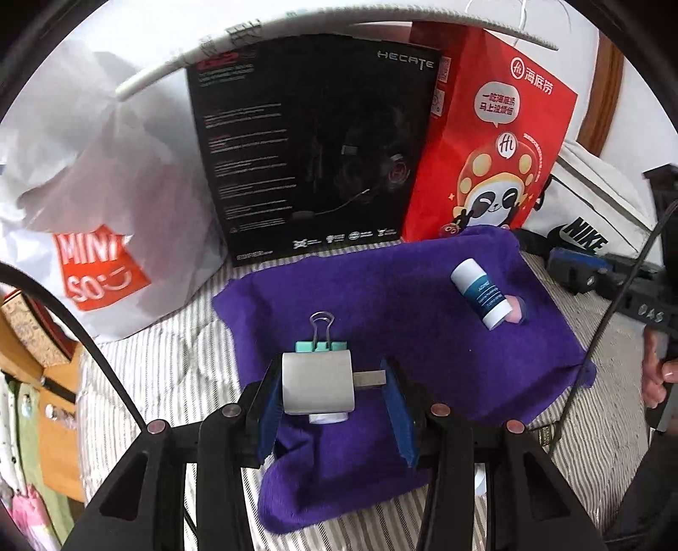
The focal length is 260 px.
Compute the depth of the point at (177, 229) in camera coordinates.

That's 18.6 centimeters.

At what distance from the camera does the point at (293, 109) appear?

About 16.4 centimeters.

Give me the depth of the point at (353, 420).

19.1 centimeters.

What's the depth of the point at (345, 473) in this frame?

Estimated at 16.4 centimeters.

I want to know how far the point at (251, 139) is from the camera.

The camera is 17.4 centimeters from the point at (251, 139).

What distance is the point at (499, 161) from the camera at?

I'd estimate 22.7 centimeters.

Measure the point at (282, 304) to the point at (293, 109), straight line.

I'd say 17.2 centimeters.

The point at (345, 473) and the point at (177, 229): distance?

Around 23.8 centimeters.

